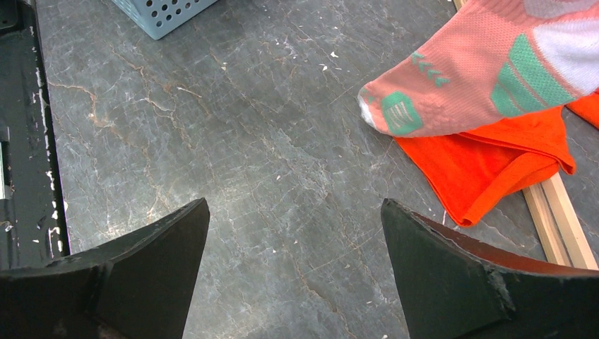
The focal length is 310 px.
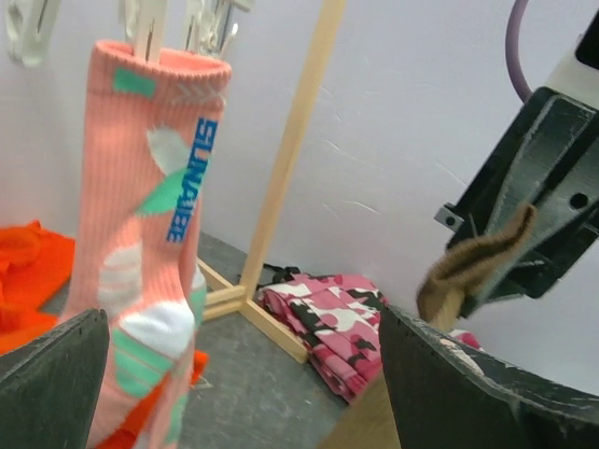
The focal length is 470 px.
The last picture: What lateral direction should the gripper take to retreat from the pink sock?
right
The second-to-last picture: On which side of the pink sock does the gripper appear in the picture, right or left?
left
